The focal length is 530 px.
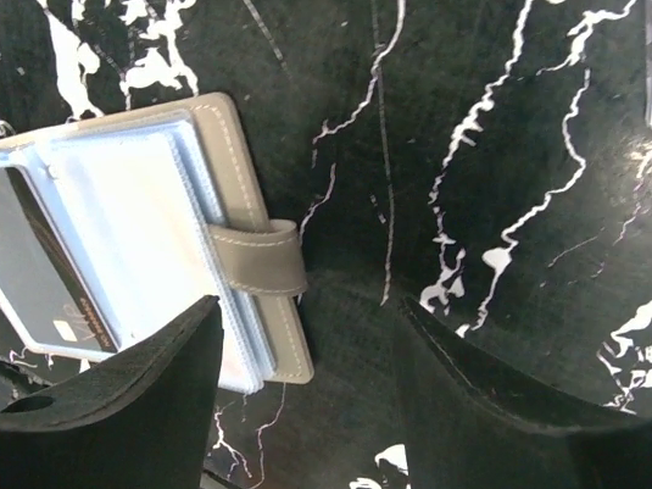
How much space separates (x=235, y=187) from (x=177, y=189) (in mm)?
17

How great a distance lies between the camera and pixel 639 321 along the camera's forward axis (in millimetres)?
140

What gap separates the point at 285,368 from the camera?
19.3 centimetres

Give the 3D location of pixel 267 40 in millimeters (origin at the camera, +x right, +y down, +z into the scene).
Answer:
(-15, -53, 136)

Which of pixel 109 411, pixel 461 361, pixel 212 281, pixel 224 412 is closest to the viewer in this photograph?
pixel 109 411

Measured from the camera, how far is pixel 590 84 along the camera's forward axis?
116 millimetres

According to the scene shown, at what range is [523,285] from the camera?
0.15 m

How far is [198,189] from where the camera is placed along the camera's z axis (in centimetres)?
15.5

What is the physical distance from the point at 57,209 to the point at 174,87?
0.07 m

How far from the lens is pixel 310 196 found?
0.16 m

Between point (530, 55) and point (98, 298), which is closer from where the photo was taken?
point (530, 55)

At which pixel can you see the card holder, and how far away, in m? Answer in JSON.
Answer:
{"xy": [227, 171], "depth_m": 0.156}

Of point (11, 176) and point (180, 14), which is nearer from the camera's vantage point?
point (180, 14)

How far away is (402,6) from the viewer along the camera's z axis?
0.397ft

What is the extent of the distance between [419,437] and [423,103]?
78mm

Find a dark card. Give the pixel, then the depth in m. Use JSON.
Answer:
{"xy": [38, 262], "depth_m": 0.202}

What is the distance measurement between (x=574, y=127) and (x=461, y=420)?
0.249 ft

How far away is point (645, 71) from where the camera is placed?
0.364 feet

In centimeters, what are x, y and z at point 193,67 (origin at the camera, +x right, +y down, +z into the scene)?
(-3.8, -5.0, 14.8)
